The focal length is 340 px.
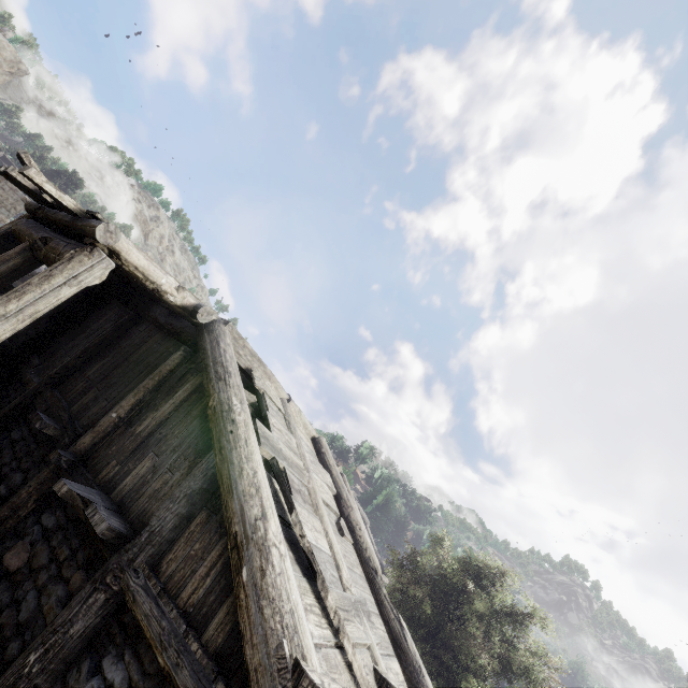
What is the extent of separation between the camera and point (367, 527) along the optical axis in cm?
3188

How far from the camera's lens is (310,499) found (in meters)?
6.24

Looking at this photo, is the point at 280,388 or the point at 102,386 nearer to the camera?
the point at 102,386

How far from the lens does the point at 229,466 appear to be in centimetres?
414

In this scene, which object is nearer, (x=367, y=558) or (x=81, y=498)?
(x=81, y=498)

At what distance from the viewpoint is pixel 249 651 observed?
2.85 m

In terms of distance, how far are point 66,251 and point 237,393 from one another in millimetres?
3100

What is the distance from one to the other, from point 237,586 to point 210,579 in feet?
1.49

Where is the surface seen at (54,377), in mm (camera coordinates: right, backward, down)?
(-5695, -6762, 666)

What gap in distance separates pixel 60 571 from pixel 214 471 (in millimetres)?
2028

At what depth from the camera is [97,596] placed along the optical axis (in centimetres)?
352

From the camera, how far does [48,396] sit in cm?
648

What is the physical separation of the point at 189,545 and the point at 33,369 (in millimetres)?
6440

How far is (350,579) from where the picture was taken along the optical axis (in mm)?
5453

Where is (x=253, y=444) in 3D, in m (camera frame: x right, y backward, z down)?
(-1.20, -4.53, 1.32)

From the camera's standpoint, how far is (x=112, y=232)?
4.79 m

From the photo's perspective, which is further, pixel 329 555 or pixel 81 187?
pixel 81 187

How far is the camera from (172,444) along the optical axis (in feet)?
16.0

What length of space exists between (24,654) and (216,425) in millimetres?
2683

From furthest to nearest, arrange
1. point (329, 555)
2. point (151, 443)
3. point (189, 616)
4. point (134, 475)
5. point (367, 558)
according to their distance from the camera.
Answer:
point (367, 558), point (329, 555), point (151, 443), point (134, 475), point (189, 616)

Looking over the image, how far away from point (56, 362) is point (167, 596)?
6319 millimetres

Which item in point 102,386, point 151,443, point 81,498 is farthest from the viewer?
point 102,386

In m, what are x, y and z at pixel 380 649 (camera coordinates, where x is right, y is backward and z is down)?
(0.56, -5.36, 4.76)
